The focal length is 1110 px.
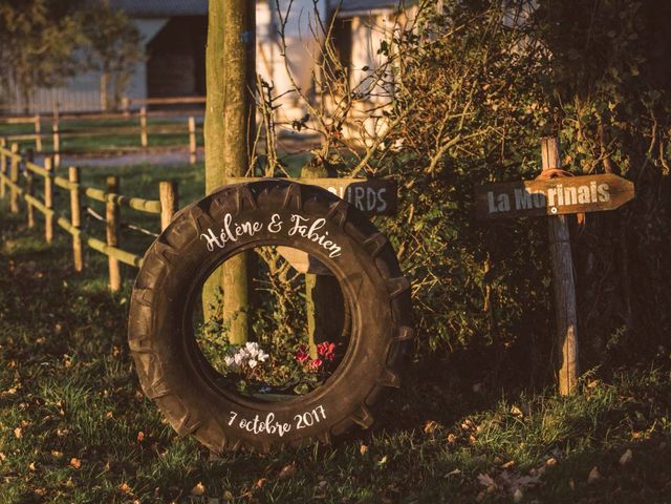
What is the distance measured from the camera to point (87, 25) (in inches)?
1508

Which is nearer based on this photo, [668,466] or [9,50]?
[668,466]

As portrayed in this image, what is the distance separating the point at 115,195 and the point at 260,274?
256 centimetres

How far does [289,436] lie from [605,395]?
1.90 meters

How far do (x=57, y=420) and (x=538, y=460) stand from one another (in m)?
2.79

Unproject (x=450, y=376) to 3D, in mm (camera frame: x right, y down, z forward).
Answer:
(715, 774, 6891)

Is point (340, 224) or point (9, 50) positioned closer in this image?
point (340, 224)

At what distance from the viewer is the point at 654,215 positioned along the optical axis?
6918mm

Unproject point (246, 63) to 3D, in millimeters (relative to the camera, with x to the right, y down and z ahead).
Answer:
(-556, -1180, 6934)

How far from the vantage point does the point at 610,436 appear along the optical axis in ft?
19.3

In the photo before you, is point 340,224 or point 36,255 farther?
point 36,255

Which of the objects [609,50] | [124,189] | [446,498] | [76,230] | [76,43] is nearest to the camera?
[446,498]

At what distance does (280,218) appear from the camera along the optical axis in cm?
578

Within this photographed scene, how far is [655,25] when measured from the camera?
6734mm

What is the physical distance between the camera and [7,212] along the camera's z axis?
53.1ft

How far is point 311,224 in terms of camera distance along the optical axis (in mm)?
5770

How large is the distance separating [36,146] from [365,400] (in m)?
22.9

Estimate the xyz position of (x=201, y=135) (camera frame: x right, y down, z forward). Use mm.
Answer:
(-3483, -3019, 28812)

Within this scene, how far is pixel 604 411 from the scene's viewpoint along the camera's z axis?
6.17 meters

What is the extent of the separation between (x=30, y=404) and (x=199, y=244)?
69.9 inches

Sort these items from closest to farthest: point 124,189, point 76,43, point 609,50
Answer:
point 609,50 < point 124,189 < point 76,43

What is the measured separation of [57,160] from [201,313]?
13466 mm

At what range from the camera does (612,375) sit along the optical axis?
22.3 feet
